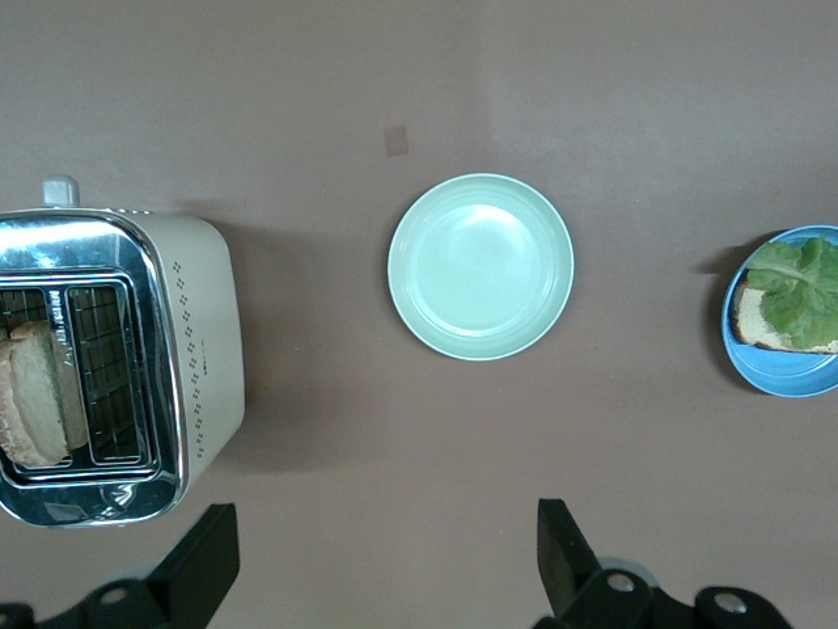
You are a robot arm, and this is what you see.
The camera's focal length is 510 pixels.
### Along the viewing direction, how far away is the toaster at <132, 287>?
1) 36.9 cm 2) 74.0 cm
1) 36.9 cm

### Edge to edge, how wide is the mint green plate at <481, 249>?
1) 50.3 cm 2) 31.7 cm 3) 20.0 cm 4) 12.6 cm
3) 20.0 cm

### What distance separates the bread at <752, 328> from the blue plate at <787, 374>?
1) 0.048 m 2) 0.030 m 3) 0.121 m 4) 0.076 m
4) 0.076 m

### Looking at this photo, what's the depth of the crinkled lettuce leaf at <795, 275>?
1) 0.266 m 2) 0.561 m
2) 0.561 m

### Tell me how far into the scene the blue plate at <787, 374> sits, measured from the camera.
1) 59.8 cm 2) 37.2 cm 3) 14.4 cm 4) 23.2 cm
1) 59.8 cm

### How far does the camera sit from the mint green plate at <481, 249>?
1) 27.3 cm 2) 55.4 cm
2) 55.4 cm

